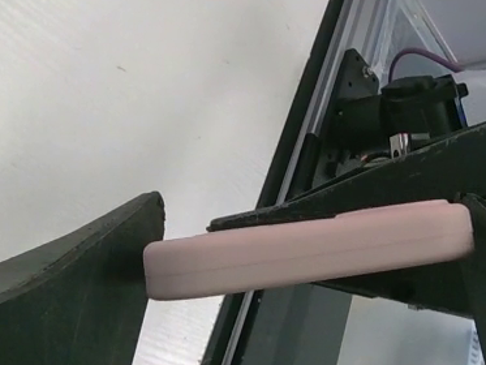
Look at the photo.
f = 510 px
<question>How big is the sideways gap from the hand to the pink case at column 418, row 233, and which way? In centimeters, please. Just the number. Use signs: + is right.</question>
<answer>2.6</answer>
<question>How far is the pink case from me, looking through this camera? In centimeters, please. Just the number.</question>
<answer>11.8</answer>
